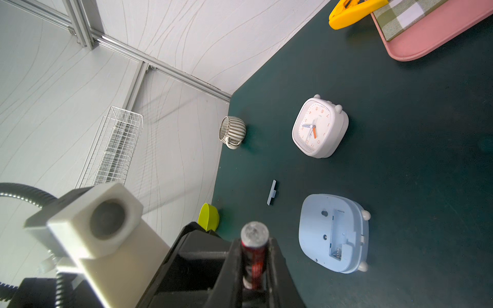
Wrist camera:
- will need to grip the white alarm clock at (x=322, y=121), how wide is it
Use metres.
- 0.092 m
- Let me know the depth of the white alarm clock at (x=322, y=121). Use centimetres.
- 29.4 cm
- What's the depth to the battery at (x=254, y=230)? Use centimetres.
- 8.4 cm
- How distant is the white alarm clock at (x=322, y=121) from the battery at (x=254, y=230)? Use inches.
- 10.1 in
